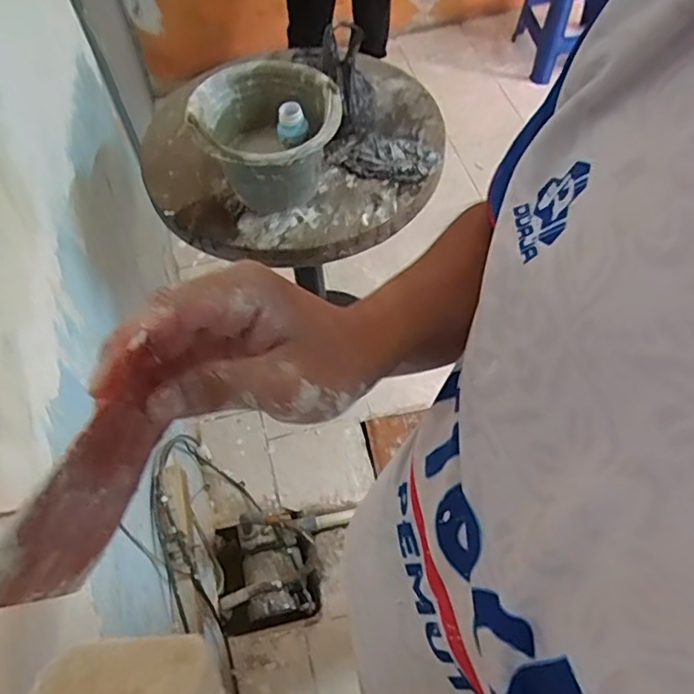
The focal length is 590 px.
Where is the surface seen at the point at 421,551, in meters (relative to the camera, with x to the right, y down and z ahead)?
(0.042, 0.115, 0.328)

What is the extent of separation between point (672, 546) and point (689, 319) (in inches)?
2.84

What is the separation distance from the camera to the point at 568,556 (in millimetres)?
226

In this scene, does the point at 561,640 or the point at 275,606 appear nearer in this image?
the point at 561,640

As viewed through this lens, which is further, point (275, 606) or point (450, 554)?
point (275, 606)

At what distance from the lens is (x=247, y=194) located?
1.005 meters

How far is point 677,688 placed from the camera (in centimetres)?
17.8

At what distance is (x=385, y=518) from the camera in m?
0.373

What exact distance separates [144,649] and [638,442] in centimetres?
25.3

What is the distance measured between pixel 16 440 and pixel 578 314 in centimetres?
61.9

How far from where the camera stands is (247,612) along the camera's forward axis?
1.429m

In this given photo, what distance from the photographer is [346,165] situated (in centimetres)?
112.8

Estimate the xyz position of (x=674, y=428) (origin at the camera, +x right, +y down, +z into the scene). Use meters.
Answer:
(0.105, 0.026, 0.191)

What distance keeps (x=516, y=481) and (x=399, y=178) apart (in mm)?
926

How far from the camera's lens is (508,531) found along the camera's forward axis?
0.255 metres

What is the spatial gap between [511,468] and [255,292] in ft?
0.443

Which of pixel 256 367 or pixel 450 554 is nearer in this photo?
pixel 256 367

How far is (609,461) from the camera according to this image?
0.215 metres

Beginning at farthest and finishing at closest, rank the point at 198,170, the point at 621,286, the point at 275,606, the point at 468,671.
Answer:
the point at 275,606 → the point at 198,170 → the point at 468,671 → the point at 621,286

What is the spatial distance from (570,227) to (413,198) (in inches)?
34.35

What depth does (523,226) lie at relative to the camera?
0.275 m

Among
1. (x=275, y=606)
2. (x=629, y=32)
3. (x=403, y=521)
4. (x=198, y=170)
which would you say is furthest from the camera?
(x=275, y=606)

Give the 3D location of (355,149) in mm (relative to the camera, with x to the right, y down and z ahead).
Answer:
(16, -373, 1145)
